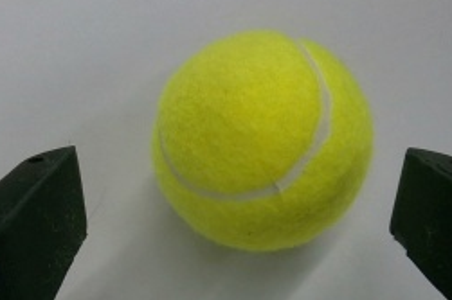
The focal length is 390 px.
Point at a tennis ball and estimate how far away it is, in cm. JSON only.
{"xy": [263, 142], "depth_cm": 9.2}
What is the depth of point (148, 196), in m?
0.147
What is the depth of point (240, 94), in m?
0.093
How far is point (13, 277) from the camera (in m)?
0.071
